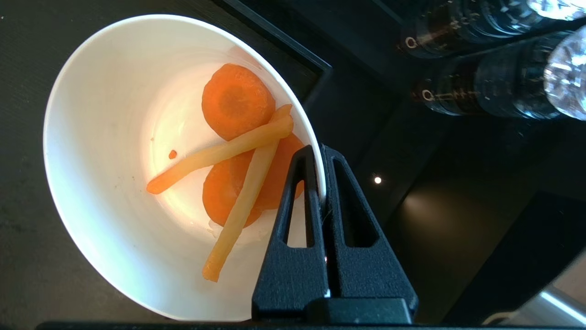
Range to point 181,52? The photo places point 181,52 at a depth of 13.7 centimetres.
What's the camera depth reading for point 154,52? Point 154,52 has a depth from the camera of 13.6 centimetres.
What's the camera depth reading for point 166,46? Measured from the camera, point 166,46 is 13.2 centimetres away.
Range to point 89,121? The range from the camera to point 89,121 is 14.5 centimetres.
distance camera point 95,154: Point 95,154 lies at roughly 15.1 centimetres from the camera.
